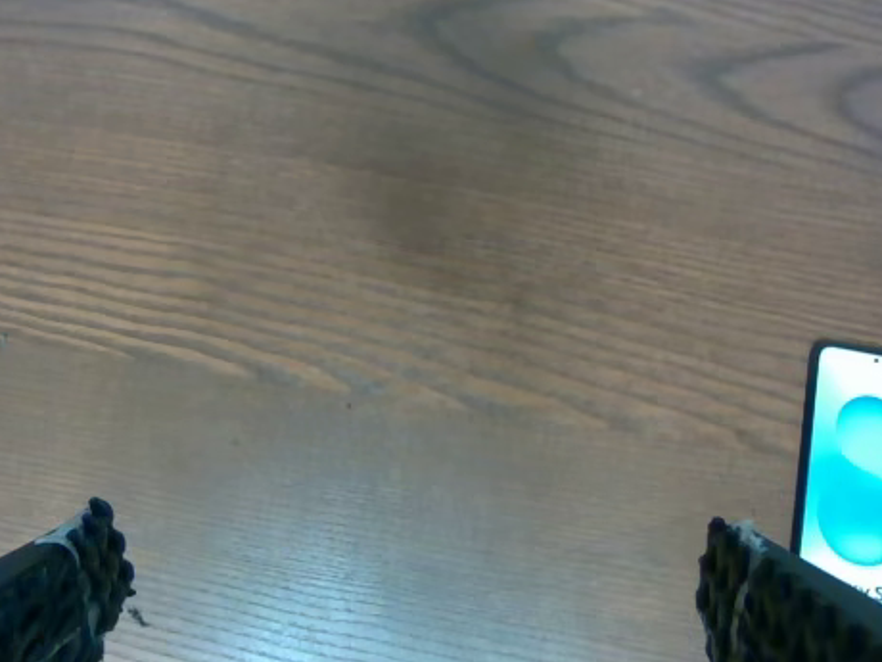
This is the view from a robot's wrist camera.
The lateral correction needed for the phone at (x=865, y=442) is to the right.
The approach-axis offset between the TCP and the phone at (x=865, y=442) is 243 millimeters.
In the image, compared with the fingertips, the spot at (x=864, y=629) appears lower.
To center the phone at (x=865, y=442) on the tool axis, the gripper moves 276 millimeters to the right and 151 millimeters down.
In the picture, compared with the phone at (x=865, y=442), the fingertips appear lower.
